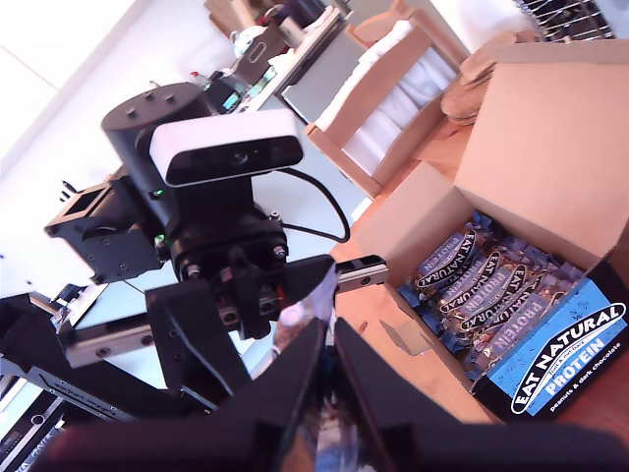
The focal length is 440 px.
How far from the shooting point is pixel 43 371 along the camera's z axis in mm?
467

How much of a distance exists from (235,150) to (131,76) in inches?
111.11

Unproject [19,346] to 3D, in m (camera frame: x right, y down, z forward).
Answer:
(-0.312, 0.112, 0.461)

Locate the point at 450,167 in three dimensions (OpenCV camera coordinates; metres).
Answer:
(0.218, -0.119, 0.748)

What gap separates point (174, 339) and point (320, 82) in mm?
2299

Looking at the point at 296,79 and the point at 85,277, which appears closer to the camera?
the point at 85,277

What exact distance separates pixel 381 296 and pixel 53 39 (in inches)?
107.73

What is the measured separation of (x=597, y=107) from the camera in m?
0.353

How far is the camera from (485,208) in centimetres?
50.6

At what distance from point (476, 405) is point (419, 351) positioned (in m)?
0.105

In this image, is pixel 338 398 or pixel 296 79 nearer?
pixel 338 398

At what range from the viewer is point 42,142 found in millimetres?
2650

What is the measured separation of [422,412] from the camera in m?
0.080

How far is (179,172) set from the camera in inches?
8.53

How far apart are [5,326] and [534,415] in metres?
0.511

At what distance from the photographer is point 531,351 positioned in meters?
0.335

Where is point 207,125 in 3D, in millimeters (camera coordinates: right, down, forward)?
(-55, -55, 216)

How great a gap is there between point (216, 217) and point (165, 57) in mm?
2769

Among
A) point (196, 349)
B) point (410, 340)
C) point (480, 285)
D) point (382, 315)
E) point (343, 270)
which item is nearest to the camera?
point (196, 349)

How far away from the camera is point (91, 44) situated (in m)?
2.566

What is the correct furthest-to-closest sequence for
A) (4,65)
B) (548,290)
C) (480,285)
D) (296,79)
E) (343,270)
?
(4,65)
(296,79)
(480,285)
(548,290)
(343,270)

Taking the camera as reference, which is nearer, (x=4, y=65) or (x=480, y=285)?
(x=480, y=285)

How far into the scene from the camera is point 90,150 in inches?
106.74
